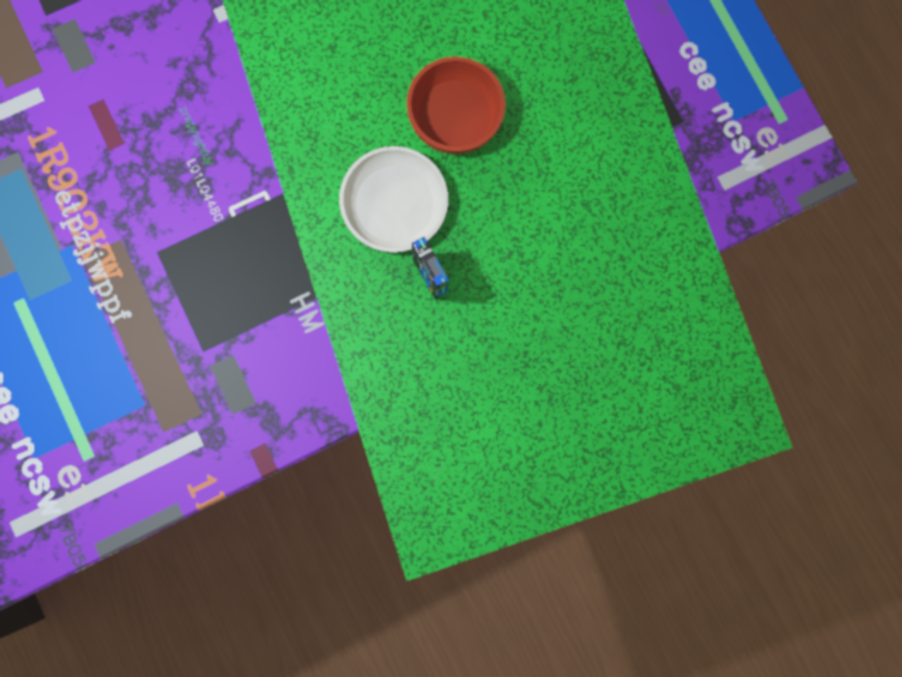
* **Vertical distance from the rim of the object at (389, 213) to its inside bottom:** 1.6 cm
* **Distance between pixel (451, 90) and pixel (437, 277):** 20.2 cm
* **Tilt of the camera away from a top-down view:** 8 degrees
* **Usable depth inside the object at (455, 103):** 2.6 cm
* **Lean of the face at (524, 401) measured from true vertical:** 90 degrees
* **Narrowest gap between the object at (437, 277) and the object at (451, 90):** 9.1 cm
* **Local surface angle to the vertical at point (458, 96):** 90 degrees
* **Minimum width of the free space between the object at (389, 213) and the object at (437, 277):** 0.5 cm
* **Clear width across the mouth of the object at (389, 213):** 9.2 cm
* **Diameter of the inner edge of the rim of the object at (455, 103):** 8.2 cm
